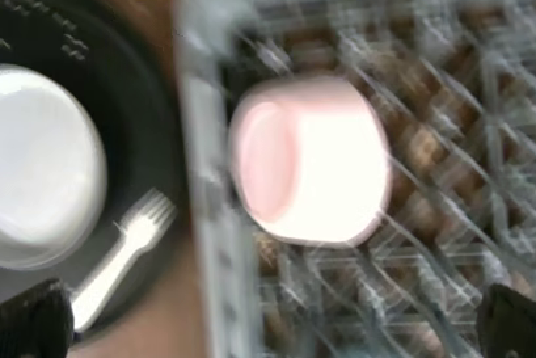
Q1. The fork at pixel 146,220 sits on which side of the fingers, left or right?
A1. Left.

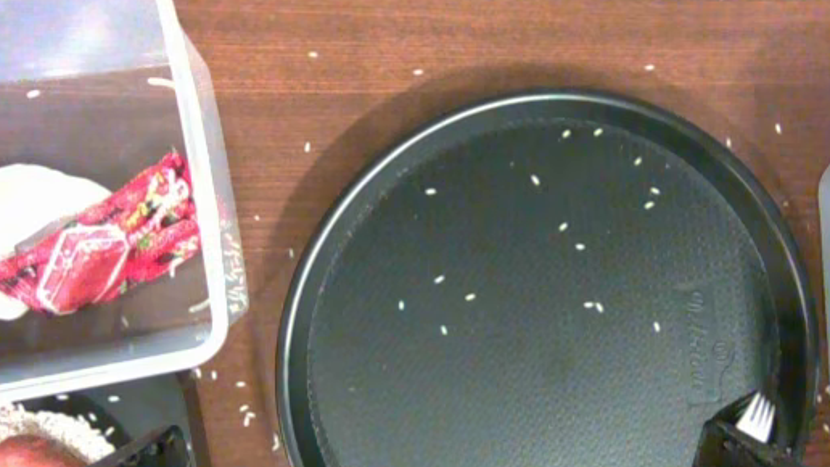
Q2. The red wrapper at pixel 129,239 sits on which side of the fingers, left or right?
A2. Left.

